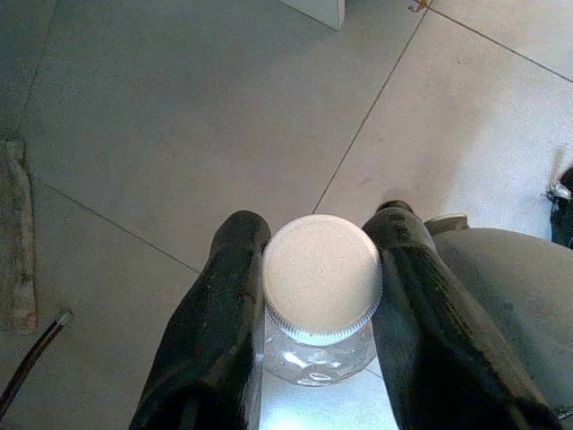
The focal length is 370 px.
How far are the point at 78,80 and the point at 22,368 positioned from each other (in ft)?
1.873

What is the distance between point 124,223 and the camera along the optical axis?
0.700 meters

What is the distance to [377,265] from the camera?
81 millimetres

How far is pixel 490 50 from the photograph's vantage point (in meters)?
0.547

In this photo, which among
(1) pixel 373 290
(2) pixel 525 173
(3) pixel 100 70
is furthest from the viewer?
(3) pixel 100 70

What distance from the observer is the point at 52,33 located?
64.9 cm

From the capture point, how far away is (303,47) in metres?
0.587

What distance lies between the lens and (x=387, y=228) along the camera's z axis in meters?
0.090

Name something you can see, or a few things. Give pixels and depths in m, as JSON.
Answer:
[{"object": "upright bottle", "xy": [320, 313], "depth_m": 0.078}]

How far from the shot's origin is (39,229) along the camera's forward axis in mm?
738

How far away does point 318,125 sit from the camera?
60.4 cm

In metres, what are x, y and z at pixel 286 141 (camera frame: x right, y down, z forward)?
(-0.008, -0.121, 0.616)

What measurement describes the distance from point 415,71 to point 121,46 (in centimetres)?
50.0

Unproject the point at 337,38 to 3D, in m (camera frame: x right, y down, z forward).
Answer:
(0.074, -0.276, 0.578)

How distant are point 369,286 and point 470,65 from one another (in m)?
0.590

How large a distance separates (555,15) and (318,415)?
2.530ft

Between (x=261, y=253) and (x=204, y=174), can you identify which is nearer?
(x=261, y=253)

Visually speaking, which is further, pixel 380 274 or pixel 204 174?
pixel 204 174
